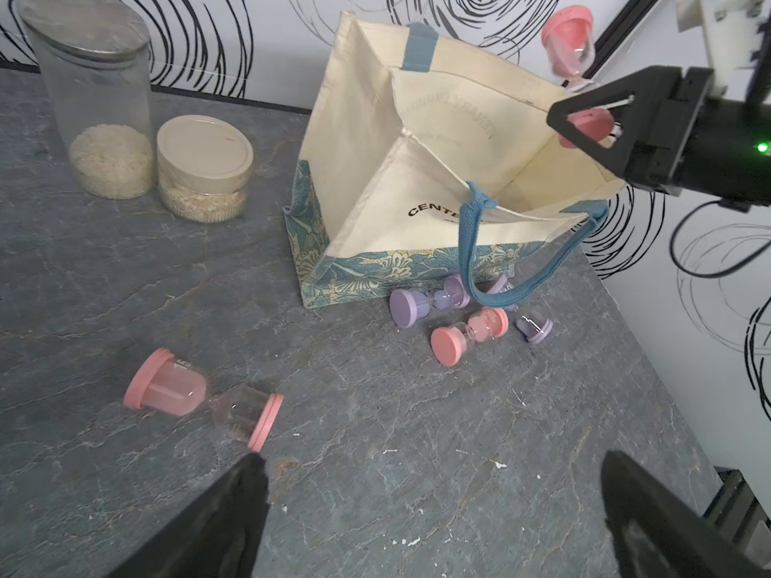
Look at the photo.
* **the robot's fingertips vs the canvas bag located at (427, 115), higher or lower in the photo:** lower
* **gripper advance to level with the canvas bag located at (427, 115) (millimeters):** 382
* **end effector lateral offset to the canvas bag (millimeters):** 6 to the left
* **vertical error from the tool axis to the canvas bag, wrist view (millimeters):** 40 up
